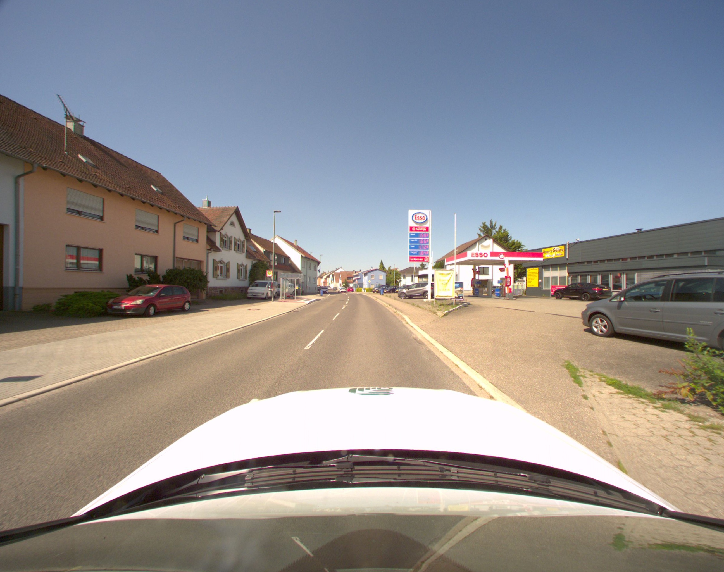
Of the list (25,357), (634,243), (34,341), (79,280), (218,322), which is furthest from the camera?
(634,243)

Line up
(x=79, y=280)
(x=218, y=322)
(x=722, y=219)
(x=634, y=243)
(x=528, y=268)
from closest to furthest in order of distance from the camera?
(x=218, y=322) → (x=79, y=280) → (x=722, y=219) → (x=634, y=243) → (x=528, y=268)

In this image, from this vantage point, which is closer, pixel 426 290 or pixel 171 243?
pixel 171 243

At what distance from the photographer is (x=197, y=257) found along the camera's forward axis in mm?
23066

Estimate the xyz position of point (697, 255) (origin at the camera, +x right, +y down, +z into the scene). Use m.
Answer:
(22.78, -1.95, 18.65)

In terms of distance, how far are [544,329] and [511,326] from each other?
0.98m

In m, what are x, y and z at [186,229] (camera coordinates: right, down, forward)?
(-14.57, -4.37, 21.87)

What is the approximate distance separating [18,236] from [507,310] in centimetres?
2308

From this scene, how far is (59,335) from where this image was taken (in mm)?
7899

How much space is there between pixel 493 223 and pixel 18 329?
225 feet

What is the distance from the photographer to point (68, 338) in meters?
7.62

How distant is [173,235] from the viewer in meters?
20.4

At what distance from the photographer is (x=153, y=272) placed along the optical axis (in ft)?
62.3

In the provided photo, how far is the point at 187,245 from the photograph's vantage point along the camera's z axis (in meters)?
21.8

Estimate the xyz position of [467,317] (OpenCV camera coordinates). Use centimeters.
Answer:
(454, 147, 1221)

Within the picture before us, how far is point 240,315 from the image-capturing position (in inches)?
556

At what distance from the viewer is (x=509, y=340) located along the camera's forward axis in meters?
7.04

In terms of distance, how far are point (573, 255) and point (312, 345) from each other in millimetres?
33597

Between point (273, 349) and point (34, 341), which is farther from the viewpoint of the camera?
point (34, 341)

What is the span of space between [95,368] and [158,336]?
3345 millimetres

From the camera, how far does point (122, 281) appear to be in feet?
54.3

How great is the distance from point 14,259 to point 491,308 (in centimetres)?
2298

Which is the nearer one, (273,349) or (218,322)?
(273,349)
